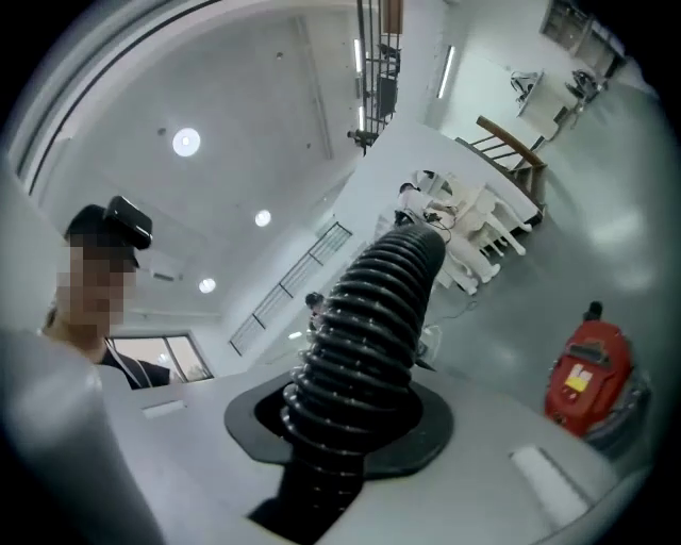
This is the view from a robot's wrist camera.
i need the depth for pixel x=253, y=304

18.6ft

Let me know the depth of pixel x=247, y=139.

11.4ft

How far off is pixel x=243, y=299 from whoever took this picture?

19.0ft

Which is farther out, pixel x=429, y=361 or pixel x=350, y=218?

pixel x=350, y=218

Is pixel x=326, y=223 at less than 30ft from the camera?

yes

What's the camera's distance to pixel x=304, y=212?

21.1ft

